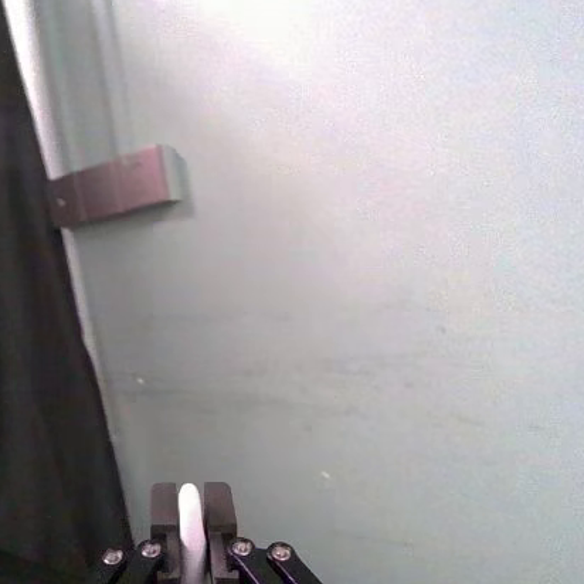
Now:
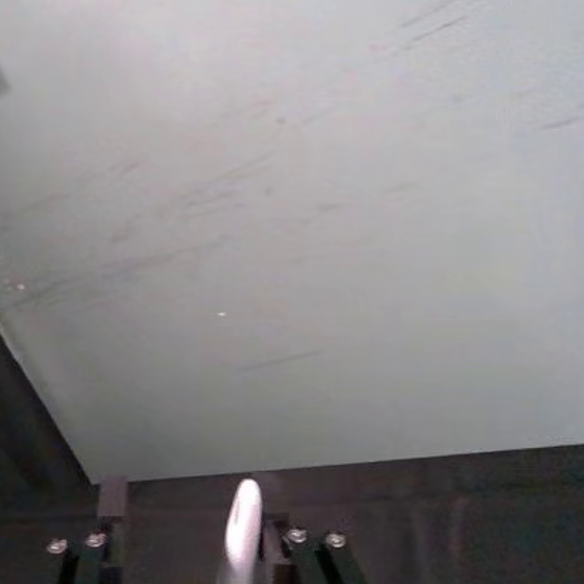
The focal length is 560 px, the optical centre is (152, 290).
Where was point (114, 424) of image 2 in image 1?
hidden
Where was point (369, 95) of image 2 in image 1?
[536, 338]
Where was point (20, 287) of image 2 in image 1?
[139, 380]
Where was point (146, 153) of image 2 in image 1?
[302, 312]
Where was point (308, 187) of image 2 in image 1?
[449, 395]
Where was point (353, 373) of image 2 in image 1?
[442, 579]
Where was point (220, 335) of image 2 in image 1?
[317, 493]
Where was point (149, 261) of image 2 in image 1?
[271, 403]
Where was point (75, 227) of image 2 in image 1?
[211, 349]
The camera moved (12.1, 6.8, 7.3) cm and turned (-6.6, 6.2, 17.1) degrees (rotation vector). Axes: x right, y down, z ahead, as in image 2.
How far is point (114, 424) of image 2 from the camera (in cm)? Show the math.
Match in image 1: hidden, so can't triangulate
Depth by eye ≈ 97.2 cm
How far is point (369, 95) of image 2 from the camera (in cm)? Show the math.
Match in image 1: (536, 338)
Lens distortion: small
With the camera's turn undone = (536, 338) rotated by (6.6, -6.2, -17.1) degrees = (444, 173)
Disparity in y = 173 − 95 = 78 px
Pixels from centre = 173 − 290 = -117 px
Depth = (focal length × move down − pixels from centre × move ahead) ÷ disparity = (560 × 6.8 − (-117) × 7.3) ÷ 78 = (3808 − (-854.1)) ÷ 78 = 4662.1 ÷ 78 = 59.8 cm
